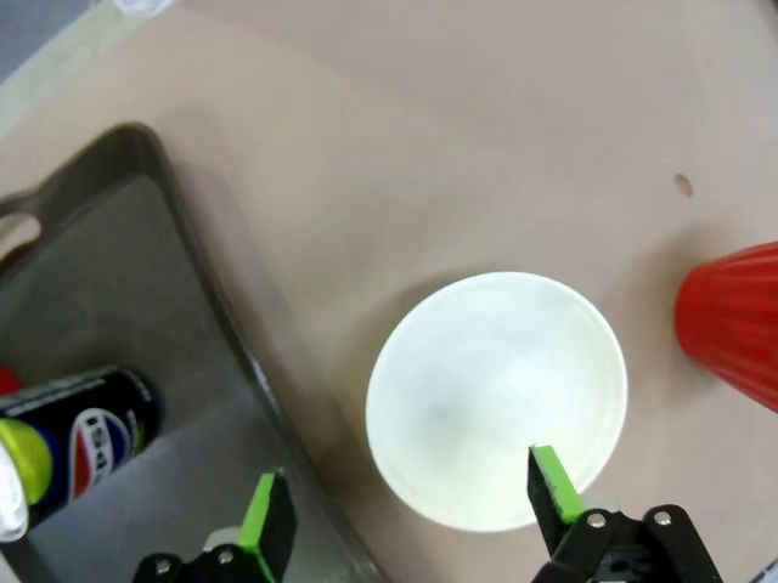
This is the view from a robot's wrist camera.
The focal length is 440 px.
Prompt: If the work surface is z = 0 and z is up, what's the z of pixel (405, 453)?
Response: 4.3cm

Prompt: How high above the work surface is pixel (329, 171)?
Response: 0.0cm

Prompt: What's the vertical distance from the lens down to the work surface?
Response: 21.6cm

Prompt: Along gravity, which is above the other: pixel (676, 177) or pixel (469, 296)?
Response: pixel (469, 296)

